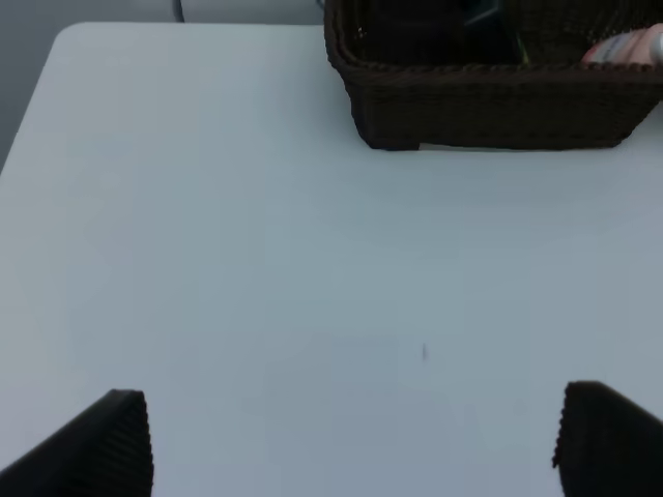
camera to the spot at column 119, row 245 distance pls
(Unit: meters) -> Estimated at 0.482 m.
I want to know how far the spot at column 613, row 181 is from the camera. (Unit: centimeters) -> Somewhere near 53.8 cm.
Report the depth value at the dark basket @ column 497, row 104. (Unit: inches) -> About 19.5 in.
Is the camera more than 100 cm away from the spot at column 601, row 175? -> no
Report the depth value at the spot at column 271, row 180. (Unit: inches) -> Looks like 20.7 in.
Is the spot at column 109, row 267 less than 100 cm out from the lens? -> yes
